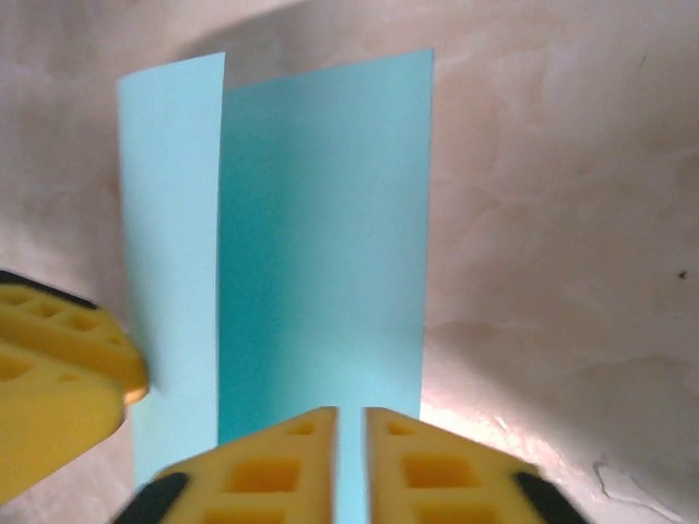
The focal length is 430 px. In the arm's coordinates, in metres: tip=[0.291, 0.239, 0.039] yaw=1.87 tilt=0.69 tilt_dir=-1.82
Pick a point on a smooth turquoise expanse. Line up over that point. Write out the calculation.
Smooth turquoise expanse: at (326, 147)
Going straight down, the gripper lands at: (414, 385)
Offset right in the picture ≈ -0.029 m
Offset up in the picture ≈ 0.066 m
Picture right, in the arm's axes = (cos(yaw), sin(yaw)) = (cos(1.87), sin(1.87)) = (-0.295, 0.956)
Picture up, in the arm's axes = (-sin(yaw), cos(yaw)) = (-0.956, -0.295)
Move = offset right × picture right + offset up × picture up = -0.029 × (-0.295, 0.956) + 0.066 × (-0.956, -0.295) = (-0.055, -0.047) m
New position = tip + move = (0.291, 0.239) + (-0.055, -0.047) = (0.236, 0.192) m
Length of the move = √((-0.055)² + (-0.047)²) = 0.072 m
Already lined up (within 0.02 m)? 0.072 ≥ 0.02, so no
